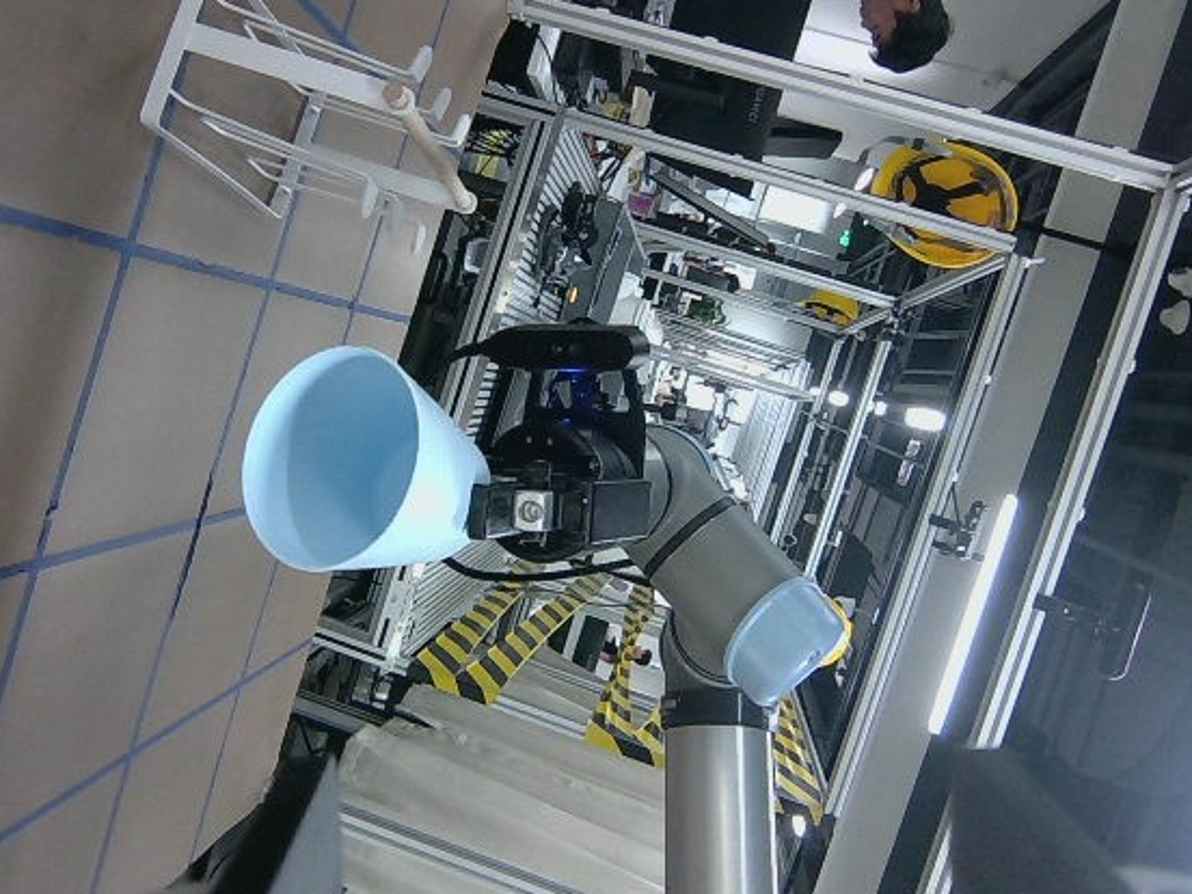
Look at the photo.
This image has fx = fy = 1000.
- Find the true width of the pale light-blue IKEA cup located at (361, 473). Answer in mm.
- Something like 87 mm.
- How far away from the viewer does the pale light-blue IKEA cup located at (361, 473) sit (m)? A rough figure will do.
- I'd say 0.38 m.
